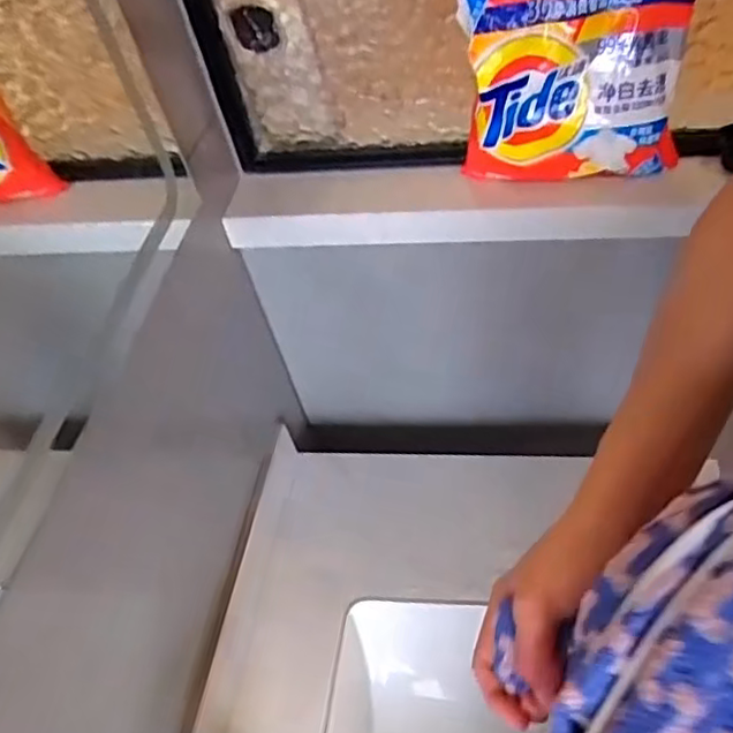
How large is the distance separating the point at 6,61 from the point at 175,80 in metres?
0.160

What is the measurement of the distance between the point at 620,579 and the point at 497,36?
438 millimetres

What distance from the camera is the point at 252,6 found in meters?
0.647

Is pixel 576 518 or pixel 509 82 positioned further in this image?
pixel 509 82

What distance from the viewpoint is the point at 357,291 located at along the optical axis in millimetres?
765

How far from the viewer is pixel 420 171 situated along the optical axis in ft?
2.306

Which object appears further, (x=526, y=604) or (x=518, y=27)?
(x=518, y=27)

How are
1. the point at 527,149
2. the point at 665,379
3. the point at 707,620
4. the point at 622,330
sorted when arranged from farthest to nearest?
1. the point at 622,330
2. the point at 527,149
3. the point at 665,379
4. the point at 707,620

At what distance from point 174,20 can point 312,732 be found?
2.149 ft

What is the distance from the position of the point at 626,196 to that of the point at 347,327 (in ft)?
1.072

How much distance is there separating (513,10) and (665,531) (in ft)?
1.402

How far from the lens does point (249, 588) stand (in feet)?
2.497

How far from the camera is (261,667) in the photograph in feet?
2.367

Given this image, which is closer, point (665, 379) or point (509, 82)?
point (665, 379)

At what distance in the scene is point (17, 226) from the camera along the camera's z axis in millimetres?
779

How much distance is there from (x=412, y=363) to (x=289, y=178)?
243 millimetres

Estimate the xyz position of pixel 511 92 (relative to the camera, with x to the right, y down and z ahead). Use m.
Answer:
(0.120, -0.225, 0.595)

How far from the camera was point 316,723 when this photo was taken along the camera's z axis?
27.80 inches

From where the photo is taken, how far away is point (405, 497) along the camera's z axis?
0.833m

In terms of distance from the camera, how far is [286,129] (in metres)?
0.736

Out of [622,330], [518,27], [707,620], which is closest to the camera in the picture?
[707,620]

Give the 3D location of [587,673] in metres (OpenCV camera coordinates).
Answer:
(0.097, 0.134, 0.307)

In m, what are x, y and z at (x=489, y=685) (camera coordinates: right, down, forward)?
(0.073, 0.189, 0.422)
